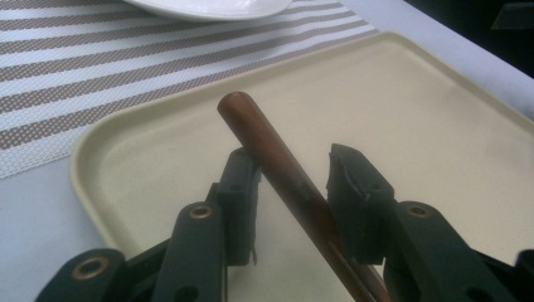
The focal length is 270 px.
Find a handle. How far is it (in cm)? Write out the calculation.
Pixel: (277, 156)
Edges: (290, 210), (318, 191)
Apparent size = sqrt((318 - 290)**2 + (210 - 191)**2) = 34 px
True size ~ 1.1 cm
Depth = focal length * true size / apparent size = 270 * 1.1 / 34 = 8.7 cm
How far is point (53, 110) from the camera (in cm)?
14.1
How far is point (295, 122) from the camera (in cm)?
18.8
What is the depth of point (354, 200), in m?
0.077
